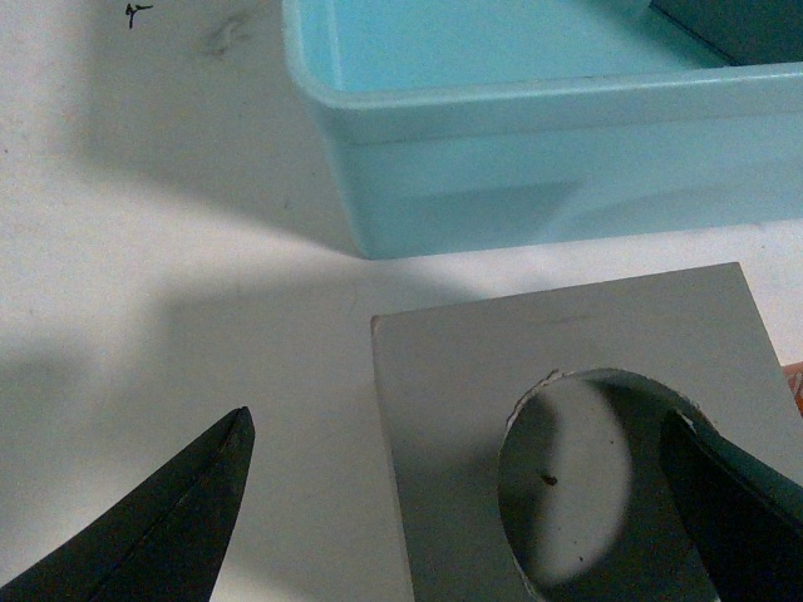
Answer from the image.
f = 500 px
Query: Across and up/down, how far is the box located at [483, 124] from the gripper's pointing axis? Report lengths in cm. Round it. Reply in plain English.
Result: In the end effector's frame, pointing the fingers straight at the box located at [483, 124] calls for a shift of 1cm right and 5cm up.
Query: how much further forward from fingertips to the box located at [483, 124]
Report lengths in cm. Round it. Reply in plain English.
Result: The forward distance from the fingertips along the gripper's pointing direction to the box located at [483, 124] is 4cm.
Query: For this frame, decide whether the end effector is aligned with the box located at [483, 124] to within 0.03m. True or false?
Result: false
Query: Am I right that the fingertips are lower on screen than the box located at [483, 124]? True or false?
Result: True.
